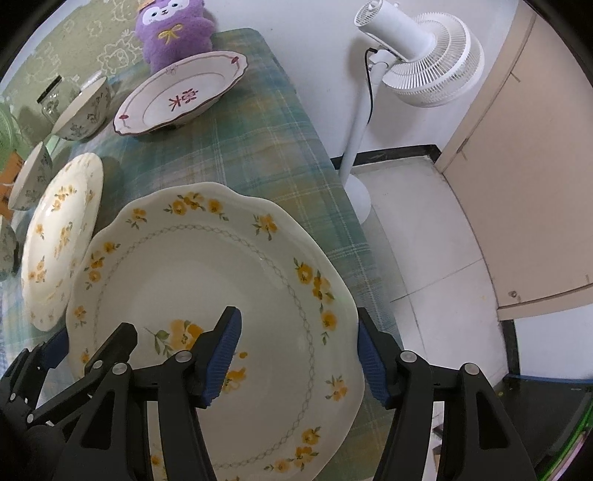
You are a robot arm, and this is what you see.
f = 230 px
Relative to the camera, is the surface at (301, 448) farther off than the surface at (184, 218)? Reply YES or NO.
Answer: NO.
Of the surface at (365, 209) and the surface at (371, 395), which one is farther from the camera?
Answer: The surface at (365, 209).
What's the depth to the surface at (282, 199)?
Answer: About 16.2cm.
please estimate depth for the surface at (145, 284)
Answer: About 13.6cm.
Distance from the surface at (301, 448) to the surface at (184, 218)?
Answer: About 15.5cm.
